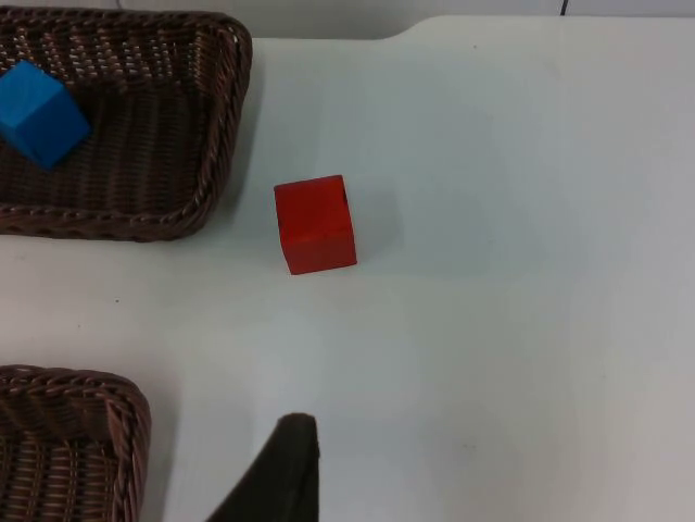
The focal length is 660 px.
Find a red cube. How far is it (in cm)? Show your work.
Location: (314, 224)
Opposite edges: (307, 179), (322, 269)
Apparent span = √((322 - 307)² + (269 - 179)²) = 91 px
Real span ≈ 6.5 cm
Depth = focal length · real span / apparent span = 660 · 6.5 / 91 = 47.1 cm
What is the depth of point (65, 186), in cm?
51.6
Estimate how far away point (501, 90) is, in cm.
54.5
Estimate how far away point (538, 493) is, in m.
0.407
